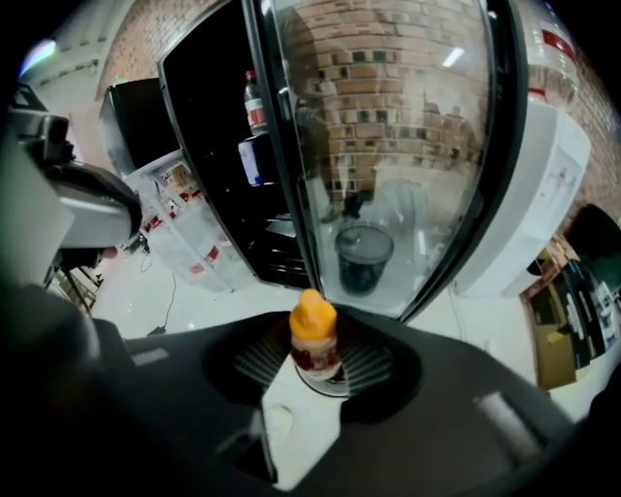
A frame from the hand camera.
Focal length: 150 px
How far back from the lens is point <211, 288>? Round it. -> 79 cm
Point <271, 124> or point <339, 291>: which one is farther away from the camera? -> point <339, 291>
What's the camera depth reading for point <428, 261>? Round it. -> 30 cm
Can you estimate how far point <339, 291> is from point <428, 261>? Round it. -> 33 cm
